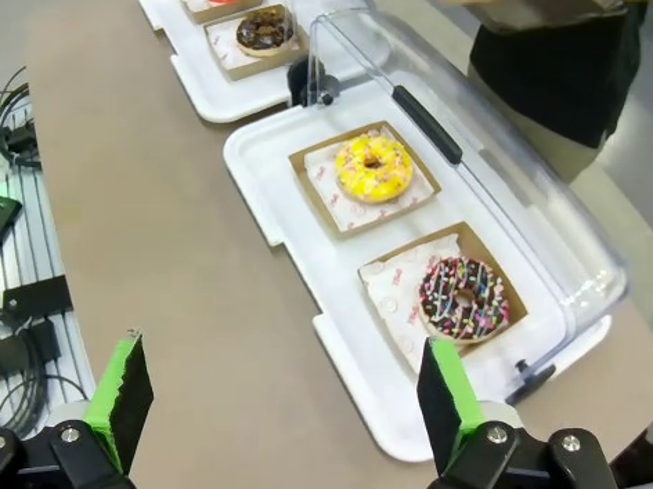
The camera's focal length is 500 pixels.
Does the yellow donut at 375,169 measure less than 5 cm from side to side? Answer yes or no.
No.
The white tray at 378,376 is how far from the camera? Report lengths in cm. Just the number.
47.7
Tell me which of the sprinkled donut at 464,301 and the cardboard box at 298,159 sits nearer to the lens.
sprinkled donut
